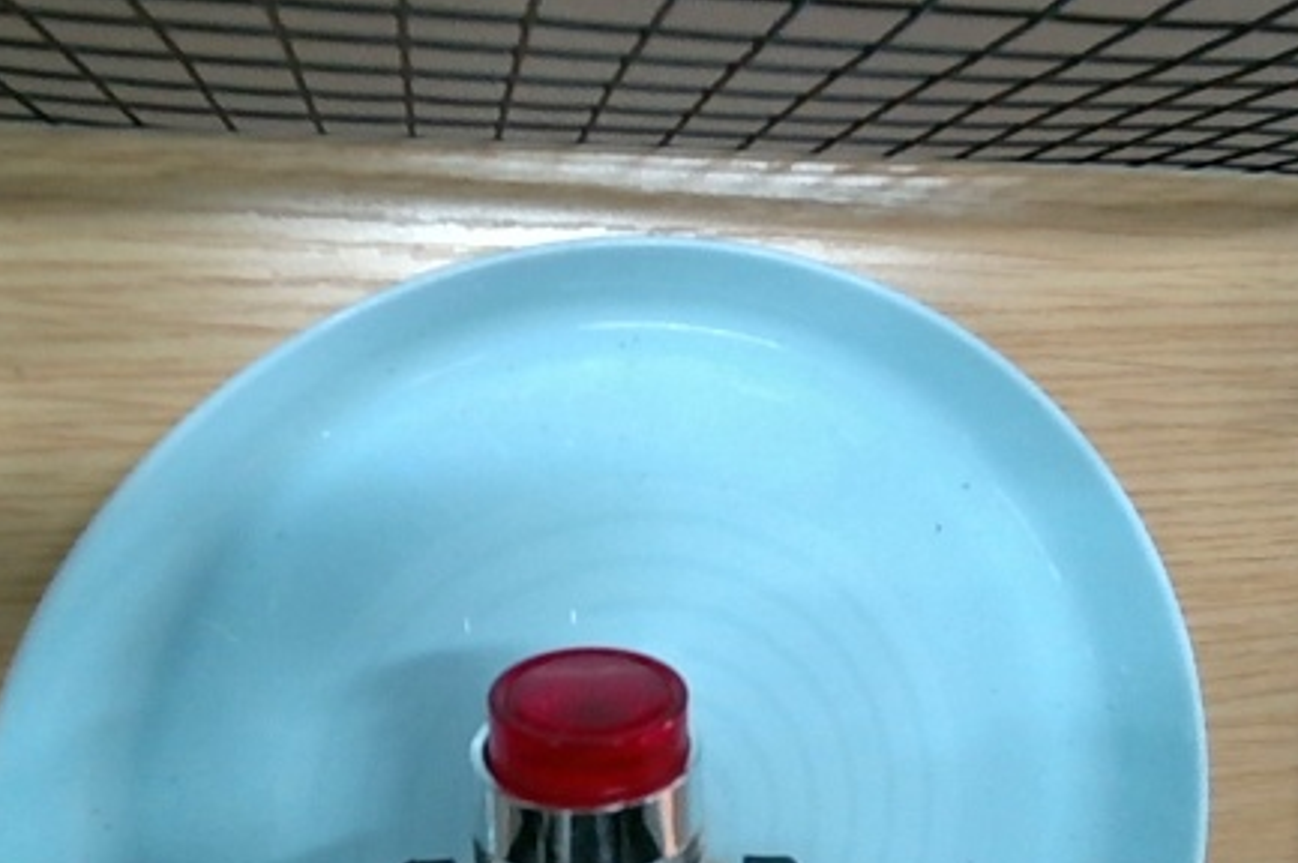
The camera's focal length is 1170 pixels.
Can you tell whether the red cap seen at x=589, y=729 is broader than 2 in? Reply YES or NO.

NO

